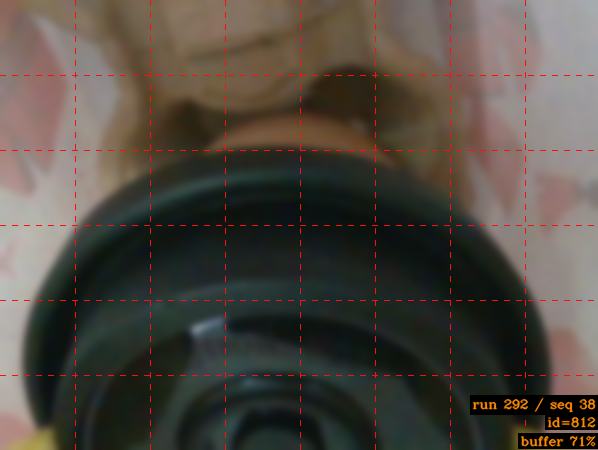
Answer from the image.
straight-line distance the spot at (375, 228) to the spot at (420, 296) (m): 0.013
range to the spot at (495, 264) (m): 0.086
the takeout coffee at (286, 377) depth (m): 0.073
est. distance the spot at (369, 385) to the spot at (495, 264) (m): 0.028
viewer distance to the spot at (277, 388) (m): 0.072
